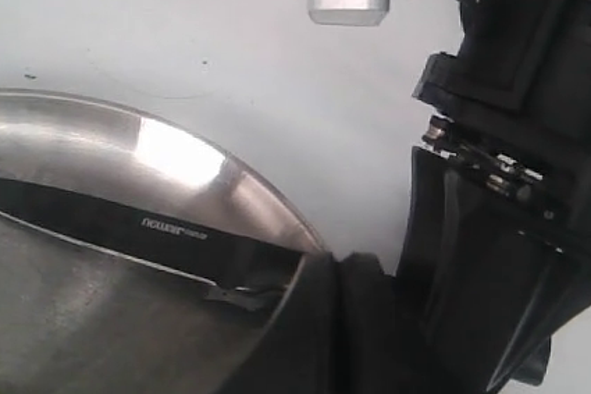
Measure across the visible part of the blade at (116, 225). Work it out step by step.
True span ~ 1.9 cm
Edge pixels: (109, 252), (122, 203)
Apparent span = sqrt((122 - 109)**2 + (252 - 203)**2) = 51 px
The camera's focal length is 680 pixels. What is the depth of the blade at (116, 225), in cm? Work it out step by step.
Depth = focal length * true span / apparent span = 680 * 1.9 / 51 = 25.3 cm
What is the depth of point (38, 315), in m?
0.235
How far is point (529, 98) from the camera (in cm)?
18.5
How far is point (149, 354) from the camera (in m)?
0.237
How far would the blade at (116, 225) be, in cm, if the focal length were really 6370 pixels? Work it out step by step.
Depth = focal length * true span / apparent span = 6370 * 1.9 / 51 = 237.3 cm
